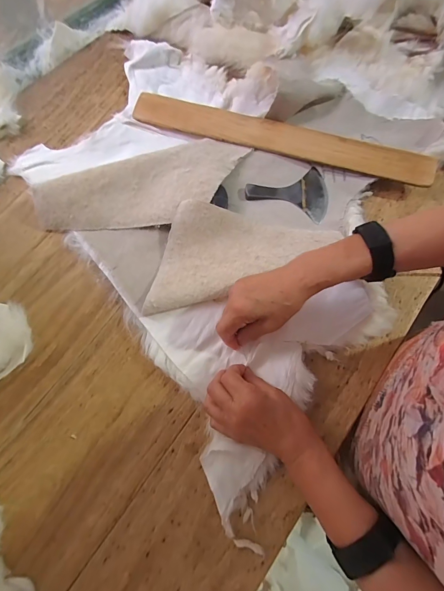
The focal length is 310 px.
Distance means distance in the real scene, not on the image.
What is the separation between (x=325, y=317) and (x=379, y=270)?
10.3 cm

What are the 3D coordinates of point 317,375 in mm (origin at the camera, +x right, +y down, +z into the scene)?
(124, 104, 408)

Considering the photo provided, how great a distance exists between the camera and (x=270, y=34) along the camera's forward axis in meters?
0.59

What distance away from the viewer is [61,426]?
0.39 metres

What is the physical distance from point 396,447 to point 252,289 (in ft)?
0.67

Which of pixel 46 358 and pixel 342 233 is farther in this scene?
pixel 342 233

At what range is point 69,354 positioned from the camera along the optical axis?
418mm

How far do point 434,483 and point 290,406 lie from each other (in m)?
0.14

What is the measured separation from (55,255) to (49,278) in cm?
3.7

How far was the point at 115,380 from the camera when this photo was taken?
0.41 m

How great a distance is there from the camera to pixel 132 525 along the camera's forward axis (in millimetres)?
353

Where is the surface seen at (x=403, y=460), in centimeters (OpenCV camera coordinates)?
(14.8, 13.5, 25.6)

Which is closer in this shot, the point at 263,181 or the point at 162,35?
the point at 263,181

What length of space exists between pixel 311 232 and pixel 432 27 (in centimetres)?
51.5

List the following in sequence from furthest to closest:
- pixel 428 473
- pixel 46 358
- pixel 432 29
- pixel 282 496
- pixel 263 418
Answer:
pixel 432 29, pixel 46 358, pixel 282 496, pixel 263 418, pixel 428 473

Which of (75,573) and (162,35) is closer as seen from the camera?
(75,573)

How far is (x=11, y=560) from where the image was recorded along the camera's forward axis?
334 mm

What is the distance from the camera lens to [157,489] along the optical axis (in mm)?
365

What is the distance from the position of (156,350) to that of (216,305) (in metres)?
0.10

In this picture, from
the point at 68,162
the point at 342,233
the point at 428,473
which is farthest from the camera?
the point at 68,162

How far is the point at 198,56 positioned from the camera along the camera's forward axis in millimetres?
606

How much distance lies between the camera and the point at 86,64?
2.062 ft

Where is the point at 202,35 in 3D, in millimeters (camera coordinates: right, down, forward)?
(-38, -506, 606)
